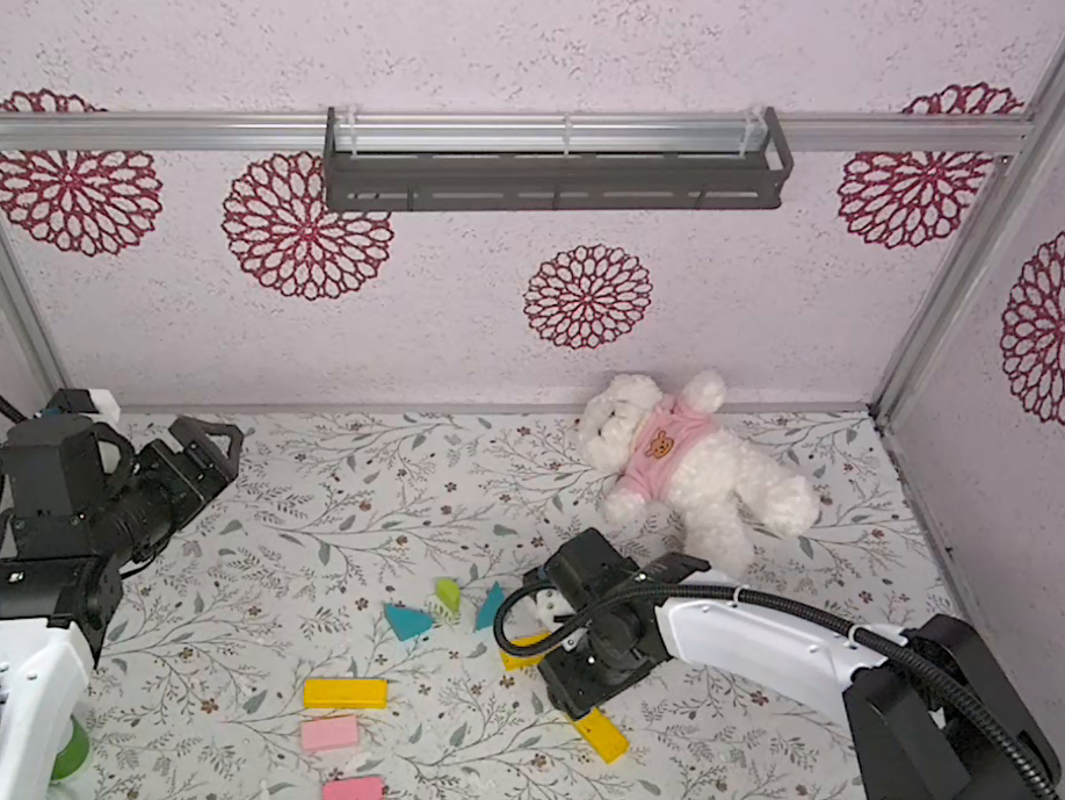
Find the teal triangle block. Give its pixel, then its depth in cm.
(410, 624), 102.2 cm
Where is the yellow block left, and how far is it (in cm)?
(323, 693), 95.5 cm
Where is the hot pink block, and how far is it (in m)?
(368, 795), 0.880 m
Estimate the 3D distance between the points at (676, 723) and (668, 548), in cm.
23.8
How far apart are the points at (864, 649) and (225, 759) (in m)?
0.647
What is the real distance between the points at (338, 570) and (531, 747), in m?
0.320
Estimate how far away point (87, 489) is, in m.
0.604
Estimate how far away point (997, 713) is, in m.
0.502
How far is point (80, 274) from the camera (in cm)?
110.2
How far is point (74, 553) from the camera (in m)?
0.595
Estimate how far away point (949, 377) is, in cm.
115.7
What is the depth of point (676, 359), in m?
1.226
